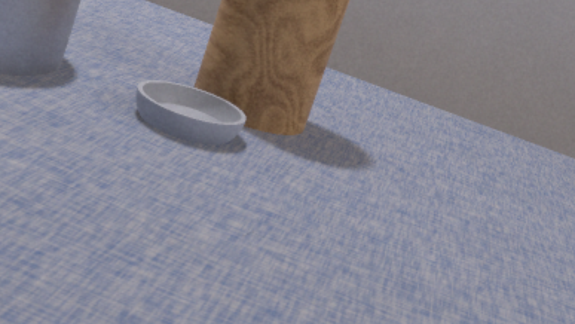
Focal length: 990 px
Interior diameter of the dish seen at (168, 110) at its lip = 6 centimetres
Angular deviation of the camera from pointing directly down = 73 deg
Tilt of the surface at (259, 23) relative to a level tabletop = 90 deg
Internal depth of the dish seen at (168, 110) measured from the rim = 1 centimetre
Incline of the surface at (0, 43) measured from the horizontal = 88 deg
